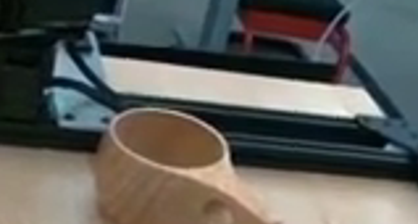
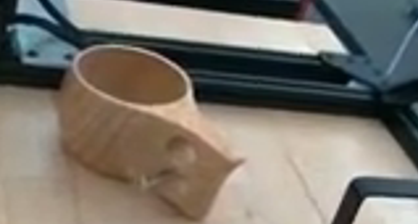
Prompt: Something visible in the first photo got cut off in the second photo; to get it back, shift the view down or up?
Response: up

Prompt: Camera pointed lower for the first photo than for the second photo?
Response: no

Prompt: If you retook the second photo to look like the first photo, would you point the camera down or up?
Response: up

